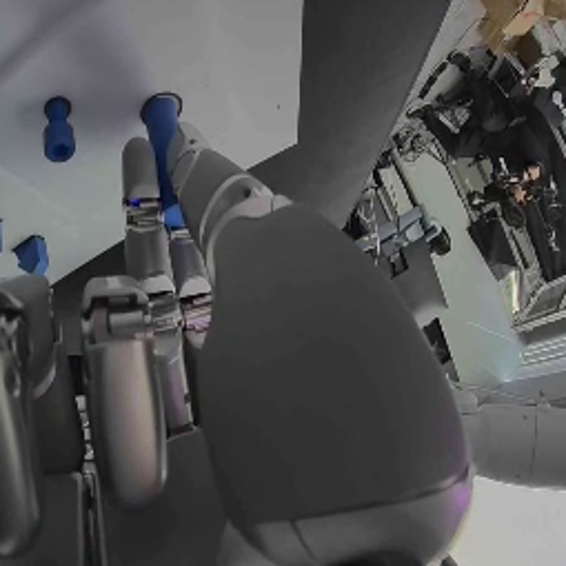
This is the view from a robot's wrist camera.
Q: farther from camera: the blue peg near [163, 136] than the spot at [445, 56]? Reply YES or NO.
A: NO.
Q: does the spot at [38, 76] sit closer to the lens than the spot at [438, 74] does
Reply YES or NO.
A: YES.
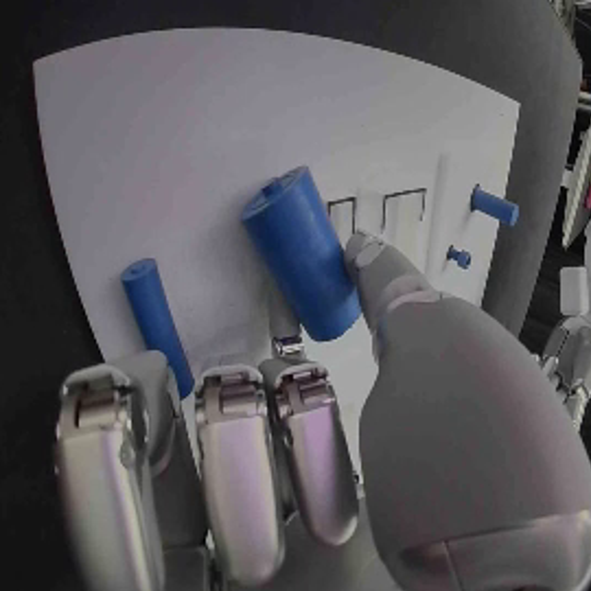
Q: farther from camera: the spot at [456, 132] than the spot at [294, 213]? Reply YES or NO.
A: YES.
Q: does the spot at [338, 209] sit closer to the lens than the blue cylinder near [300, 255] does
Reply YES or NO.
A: NO.
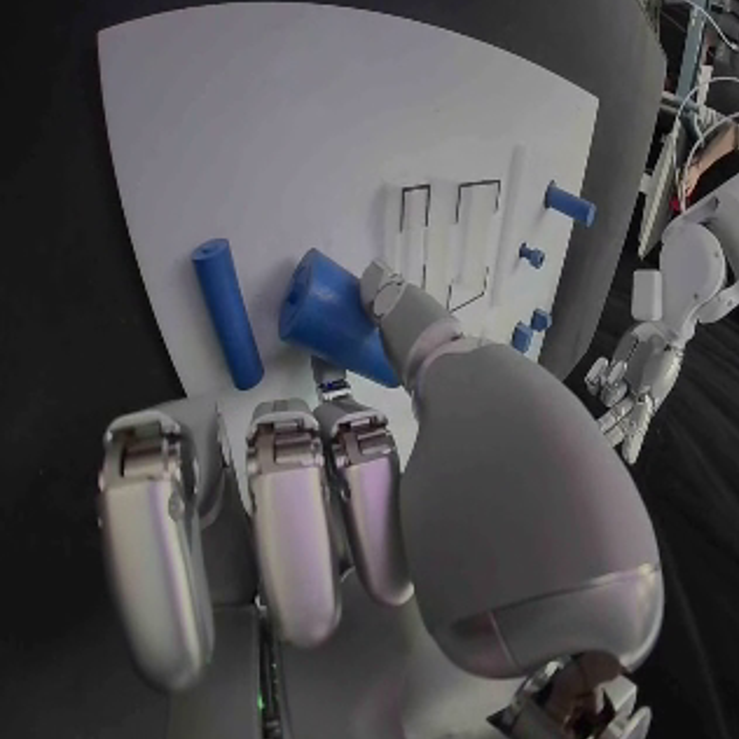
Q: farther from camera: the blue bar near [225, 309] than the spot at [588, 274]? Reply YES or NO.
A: NO.
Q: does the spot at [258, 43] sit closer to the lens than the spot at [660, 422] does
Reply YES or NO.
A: YES.
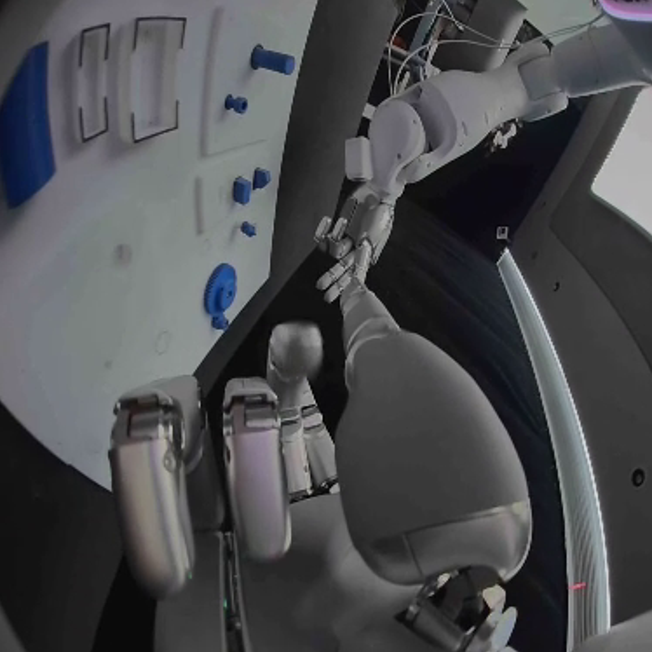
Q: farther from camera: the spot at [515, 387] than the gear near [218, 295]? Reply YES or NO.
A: YES.
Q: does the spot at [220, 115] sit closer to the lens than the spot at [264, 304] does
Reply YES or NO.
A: YES.
